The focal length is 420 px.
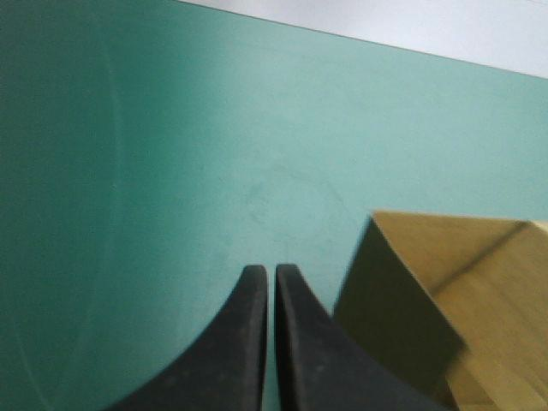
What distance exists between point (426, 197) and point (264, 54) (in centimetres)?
24.9

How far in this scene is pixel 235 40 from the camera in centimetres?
51.1

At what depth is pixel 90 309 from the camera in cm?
32.7

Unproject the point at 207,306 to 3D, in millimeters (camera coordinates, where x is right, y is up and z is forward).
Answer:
(-51, -100, 345)

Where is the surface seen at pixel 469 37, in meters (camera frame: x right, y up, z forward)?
(0.274, 0.203, 0.589)

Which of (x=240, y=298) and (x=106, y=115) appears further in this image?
(x=106, y=115)

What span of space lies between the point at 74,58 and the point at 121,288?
0.26 metres

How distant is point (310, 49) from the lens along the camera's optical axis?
0.53m

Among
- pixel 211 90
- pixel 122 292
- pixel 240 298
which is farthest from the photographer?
pixel 211 90

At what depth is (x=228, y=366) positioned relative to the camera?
0.230ft

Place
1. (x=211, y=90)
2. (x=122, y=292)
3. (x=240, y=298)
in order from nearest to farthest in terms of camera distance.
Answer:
(x=240, y=298)
(x=122, y=292)
(x=211, y=90)

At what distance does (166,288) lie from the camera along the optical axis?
0.35 meters

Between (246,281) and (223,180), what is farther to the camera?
(223,180)

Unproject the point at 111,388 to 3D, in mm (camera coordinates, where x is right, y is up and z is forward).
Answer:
(-113, -145, 305)

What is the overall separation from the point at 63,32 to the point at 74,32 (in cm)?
1.1

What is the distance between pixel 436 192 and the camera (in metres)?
0.45

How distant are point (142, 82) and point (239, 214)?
18.2cm

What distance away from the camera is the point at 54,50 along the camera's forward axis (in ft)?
1.48

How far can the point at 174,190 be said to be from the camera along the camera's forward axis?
39.1cm

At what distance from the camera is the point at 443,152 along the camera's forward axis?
48.2 centimetres

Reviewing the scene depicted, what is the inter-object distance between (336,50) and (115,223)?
34.4 centimetres

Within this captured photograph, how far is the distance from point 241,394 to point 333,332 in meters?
0.03

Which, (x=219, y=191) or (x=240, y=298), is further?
(x=219, y=191)
